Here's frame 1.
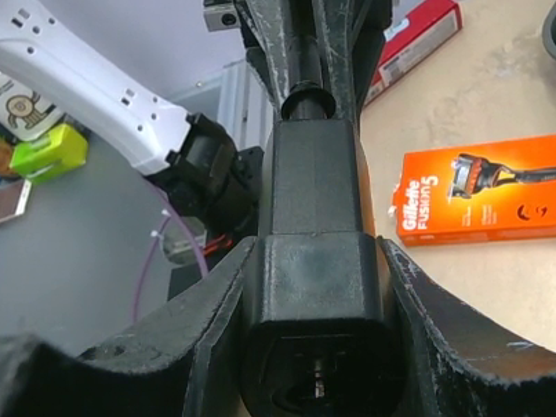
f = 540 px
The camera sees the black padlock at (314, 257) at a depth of 9 centimetres.
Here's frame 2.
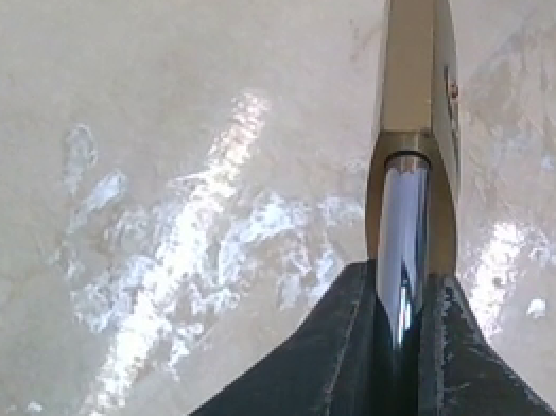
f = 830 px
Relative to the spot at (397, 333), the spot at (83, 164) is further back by 26 centimetres.
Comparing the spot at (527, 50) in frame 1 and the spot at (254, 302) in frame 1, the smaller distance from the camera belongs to the spot at (254, 302) in frame 1.
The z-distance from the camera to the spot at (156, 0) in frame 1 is 76 centimetres.
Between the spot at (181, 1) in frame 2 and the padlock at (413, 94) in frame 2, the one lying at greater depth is the spot at (181, 1) in frame 2.
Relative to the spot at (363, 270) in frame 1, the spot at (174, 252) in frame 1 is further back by 58 centimetres.
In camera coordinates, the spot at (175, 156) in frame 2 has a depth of 39 centimetres.
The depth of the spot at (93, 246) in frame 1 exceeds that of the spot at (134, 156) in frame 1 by 22 centimetres.
